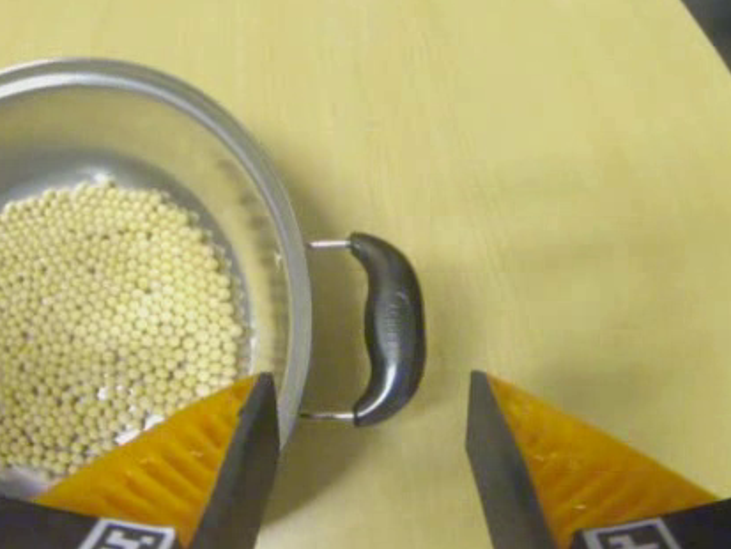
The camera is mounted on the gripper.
Seen from the camera, the spot at pixel column 630, row 215 lies further off than the spot at pixel column 296, row 388 by about 9.5 cm.
Judging by eye, the spot at pixel column 496, row 424 is 13.3 cm from the camera.
Of the two, the spot at pixel column 446, row 23 and the spot at pixel column 707, row 185, the farther is the spot at pixel column 446, row 23.
The picture puts the spot at pixel column 4, row 422 at a depth of 25.3 cm.
